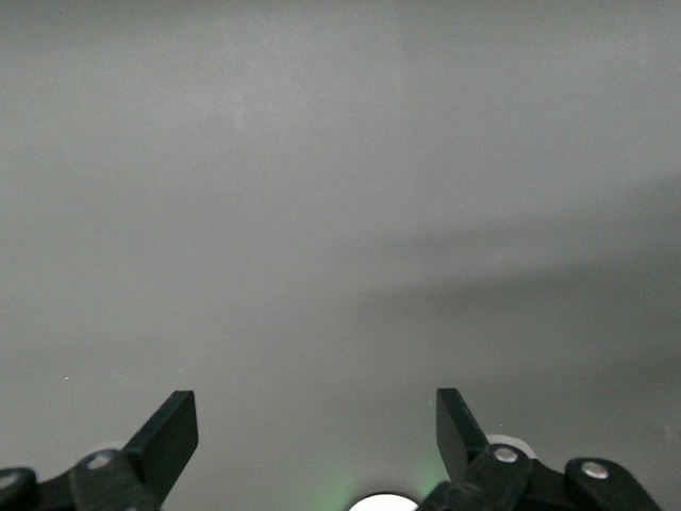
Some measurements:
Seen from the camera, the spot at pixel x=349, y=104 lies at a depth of 521 millimetres.
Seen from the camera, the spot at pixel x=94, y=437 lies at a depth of 672 millimetres.
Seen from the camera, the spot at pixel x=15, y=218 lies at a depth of 578 millimetres.
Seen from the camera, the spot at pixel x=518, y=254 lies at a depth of 564 millimetres.
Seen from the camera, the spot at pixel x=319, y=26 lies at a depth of 498 millimetres.
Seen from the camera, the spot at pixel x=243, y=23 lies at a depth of 501 millimetres.
